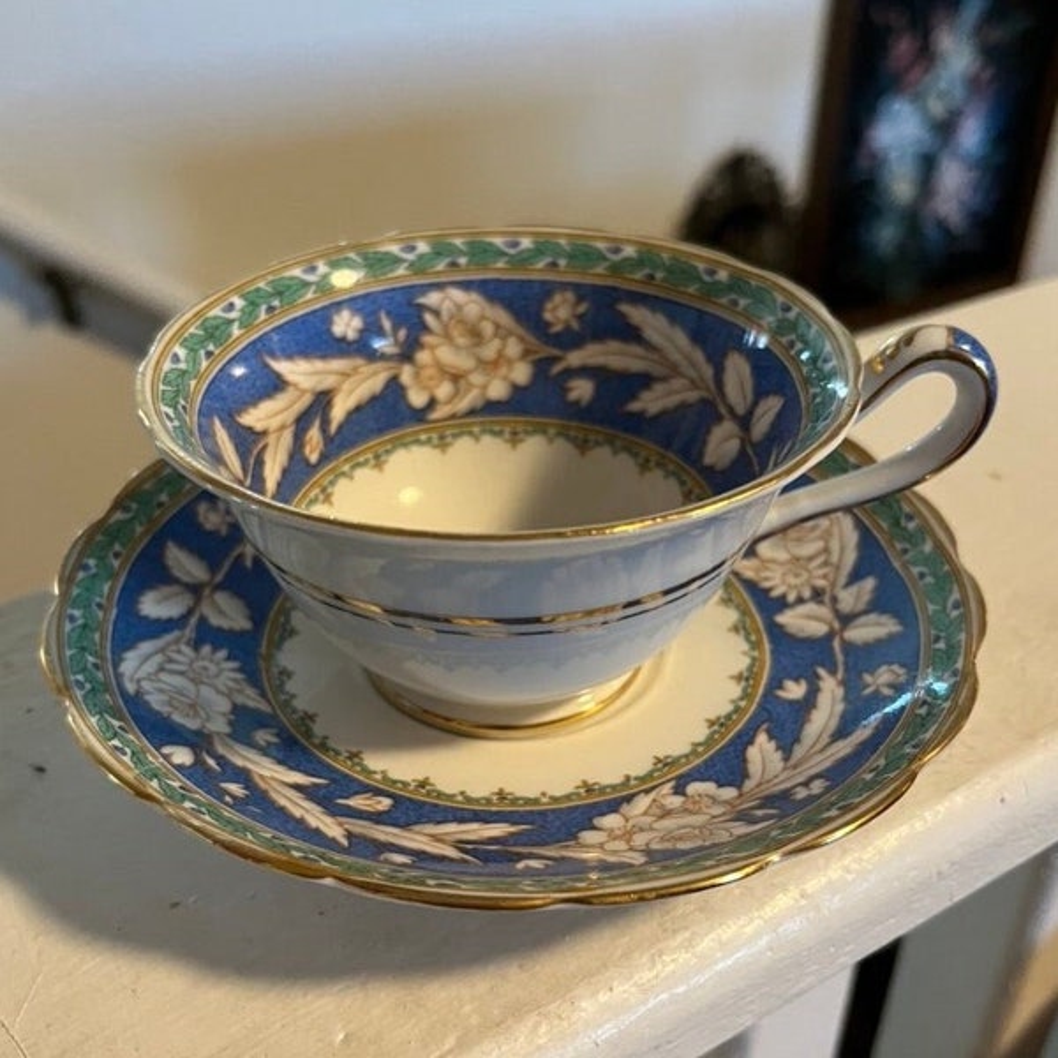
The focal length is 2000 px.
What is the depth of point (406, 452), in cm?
33.3
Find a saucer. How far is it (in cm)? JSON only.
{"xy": [531, 804], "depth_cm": 27.8}
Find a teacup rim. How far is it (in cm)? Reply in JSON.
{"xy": [459, 536], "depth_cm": 25.4}
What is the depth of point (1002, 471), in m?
0.356
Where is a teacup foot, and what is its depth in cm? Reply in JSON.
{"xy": [512, 715], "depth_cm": 29.3}
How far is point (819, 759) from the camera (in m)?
0.281
